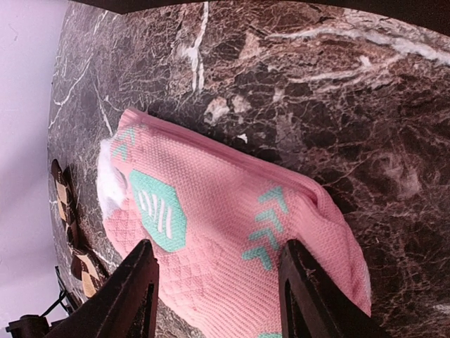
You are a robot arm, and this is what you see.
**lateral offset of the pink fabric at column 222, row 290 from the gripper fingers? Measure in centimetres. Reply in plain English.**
The horizontal offset in the image from the tool tip to the pink fabric at column 222, row 290 is 0.1 cm right.

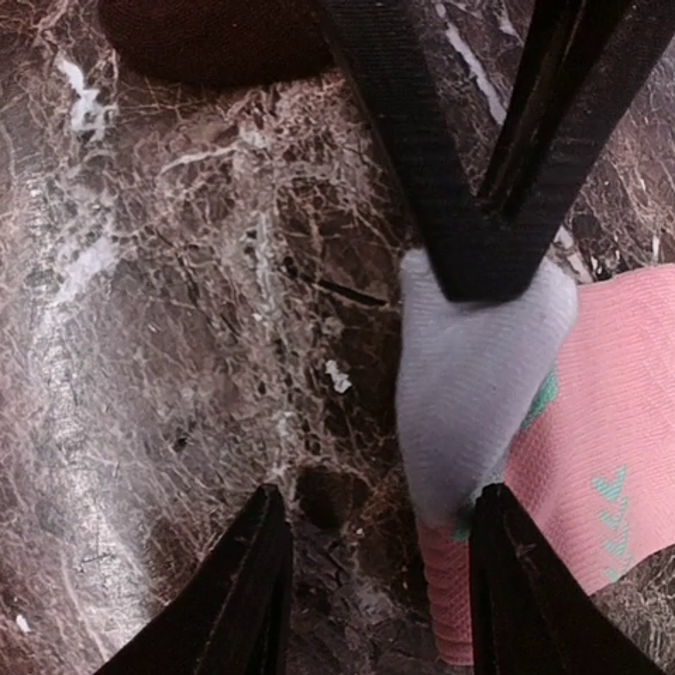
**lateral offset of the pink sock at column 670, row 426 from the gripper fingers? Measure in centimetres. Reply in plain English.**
The horizontal offset in the image from the tool tip to the pink sock at column 670, row 426 is 8.9 cm right.

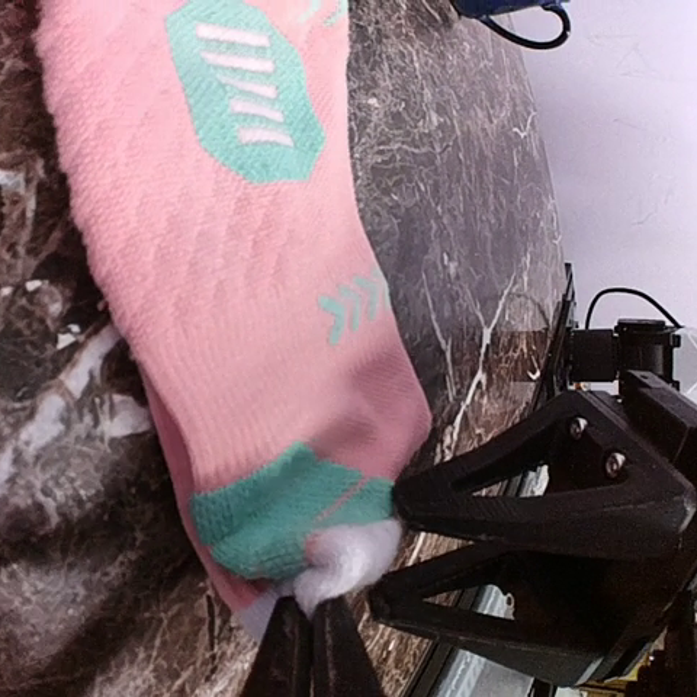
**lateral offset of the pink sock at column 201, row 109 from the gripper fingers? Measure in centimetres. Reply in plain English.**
The horizontal offset in the image from the tool tip to the pink sock at column 201, row 109 is 2.3 cm left.

